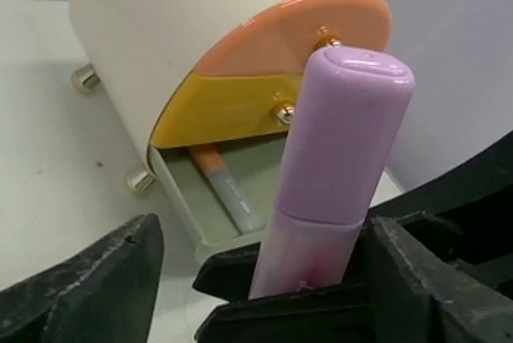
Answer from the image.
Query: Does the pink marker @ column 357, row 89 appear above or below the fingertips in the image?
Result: above
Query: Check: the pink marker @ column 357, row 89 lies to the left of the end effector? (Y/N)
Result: N
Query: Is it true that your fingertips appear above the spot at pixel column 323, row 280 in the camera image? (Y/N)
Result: Y
